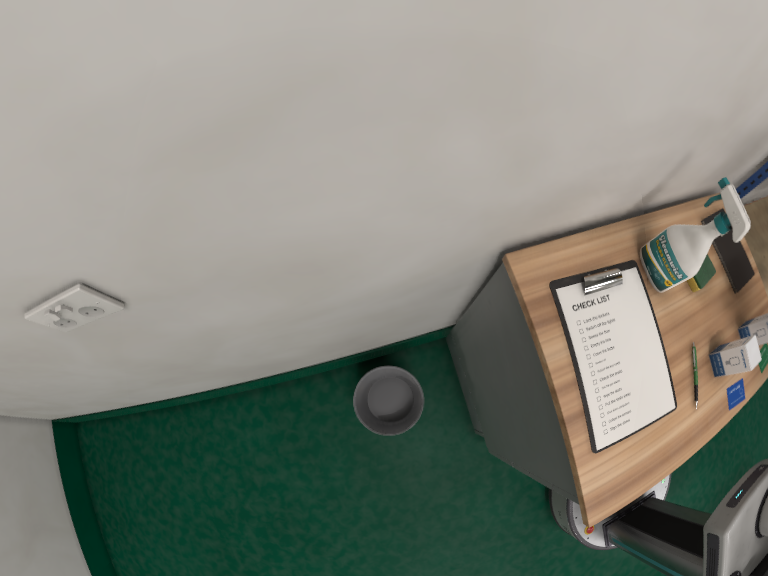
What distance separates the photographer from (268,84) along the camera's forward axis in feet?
0.562

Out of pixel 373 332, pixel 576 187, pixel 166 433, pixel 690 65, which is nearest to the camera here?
pixel 690 65

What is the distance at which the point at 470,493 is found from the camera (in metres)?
1.200

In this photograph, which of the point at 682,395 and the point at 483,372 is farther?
the point at 483,372

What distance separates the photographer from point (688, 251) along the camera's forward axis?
0.417 m

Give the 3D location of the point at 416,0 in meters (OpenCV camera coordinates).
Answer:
(0.018, -0.162, 0.140)

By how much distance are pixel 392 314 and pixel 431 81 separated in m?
0.639

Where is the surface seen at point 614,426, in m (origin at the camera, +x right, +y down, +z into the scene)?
(0.403, 0.242, 0.455)

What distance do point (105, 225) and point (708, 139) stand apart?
0.840 metres

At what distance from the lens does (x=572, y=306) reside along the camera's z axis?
0.527 meters

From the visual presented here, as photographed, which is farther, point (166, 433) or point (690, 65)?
point (166, 433)

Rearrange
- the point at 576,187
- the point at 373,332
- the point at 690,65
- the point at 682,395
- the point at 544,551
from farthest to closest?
the point at 544,551
the point at 373,332
the point at 682,395
the point at 576,187
the point at 690,65

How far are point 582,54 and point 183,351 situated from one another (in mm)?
799

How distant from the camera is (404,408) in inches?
52.32

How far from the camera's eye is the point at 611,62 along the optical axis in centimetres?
19.8

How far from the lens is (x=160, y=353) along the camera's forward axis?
0.591m

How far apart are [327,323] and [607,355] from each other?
56.7 centimetres

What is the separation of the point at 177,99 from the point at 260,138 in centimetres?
6.9

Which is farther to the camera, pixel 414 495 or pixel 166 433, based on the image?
pixel 166 433

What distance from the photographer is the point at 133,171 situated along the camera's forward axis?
18.8cm

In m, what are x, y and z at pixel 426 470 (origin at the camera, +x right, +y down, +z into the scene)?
(0.176, 0.758, 1.245)

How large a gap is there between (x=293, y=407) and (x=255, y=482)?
0.408 meters

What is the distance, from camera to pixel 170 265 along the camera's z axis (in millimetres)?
319
